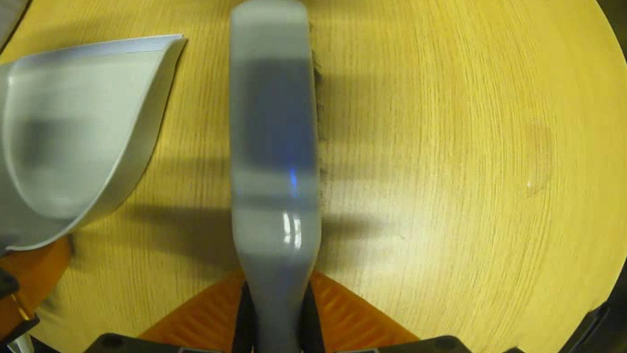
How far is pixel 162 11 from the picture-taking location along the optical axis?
0.464 ft

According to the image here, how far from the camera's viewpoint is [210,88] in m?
0.147

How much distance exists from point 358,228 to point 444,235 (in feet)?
0.179

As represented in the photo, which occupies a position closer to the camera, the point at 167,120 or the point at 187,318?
the point at 187,318

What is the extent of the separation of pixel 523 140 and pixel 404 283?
132 millimetres

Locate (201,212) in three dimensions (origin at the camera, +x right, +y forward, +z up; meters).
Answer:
(-0.060, 0.149, -0.023)

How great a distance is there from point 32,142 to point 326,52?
0.219 m

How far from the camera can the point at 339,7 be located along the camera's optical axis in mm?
150

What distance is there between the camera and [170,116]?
14.6 cm

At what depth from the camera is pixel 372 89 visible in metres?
0.153

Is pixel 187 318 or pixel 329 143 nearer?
pixel 187 318

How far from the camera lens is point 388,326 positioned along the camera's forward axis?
0.095 metres

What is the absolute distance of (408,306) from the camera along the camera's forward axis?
0.522ft

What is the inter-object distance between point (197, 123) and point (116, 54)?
0.085 metres

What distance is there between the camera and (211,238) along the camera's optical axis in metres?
0.150

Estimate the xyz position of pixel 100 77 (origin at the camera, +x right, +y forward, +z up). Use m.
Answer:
(-0.136, 0.140, 0.071)

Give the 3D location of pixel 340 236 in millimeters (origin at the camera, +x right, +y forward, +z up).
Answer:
(15, 154, -37)

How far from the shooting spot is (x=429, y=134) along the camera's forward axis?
15.6 cm

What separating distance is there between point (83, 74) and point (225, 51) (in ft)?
0.344

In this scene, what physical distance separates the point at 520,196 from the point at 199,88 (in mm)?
220
